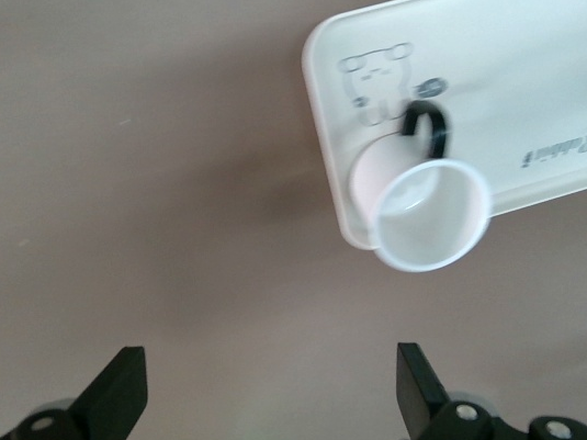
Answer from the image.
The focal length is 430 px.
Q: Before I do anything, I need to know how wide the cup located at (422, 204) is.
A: 83 millimetres
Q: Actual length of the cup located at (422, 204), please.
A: 118 millimetres
